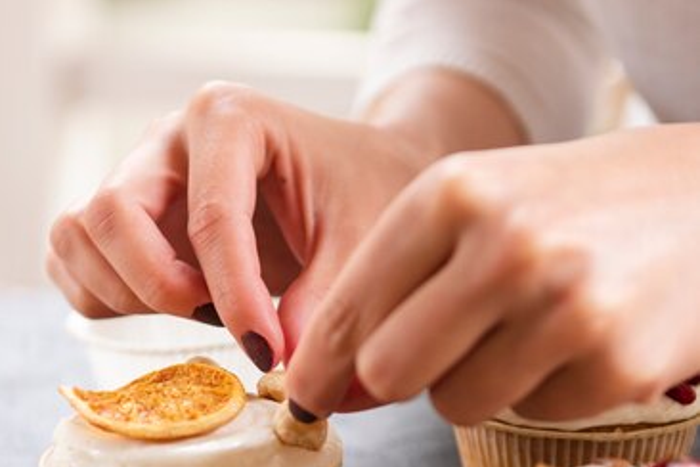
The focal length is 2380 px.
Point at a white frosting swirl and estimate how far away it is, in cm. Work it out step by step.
Pixel: (188, 460)
Edge pixels: (46, 464), (341, 456)
Size in the image = √((341 - 46)² + (464 - 456)²) = 295 px
True size ≈ 7.0 cm
Depth = focal length × true size / size in the image = 2380 × 7.0 / 295 = 56.5 cm
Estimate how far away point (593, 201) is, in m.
0.495
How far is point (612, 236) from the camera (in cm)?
49.1
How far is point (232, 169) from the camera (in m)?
0.596
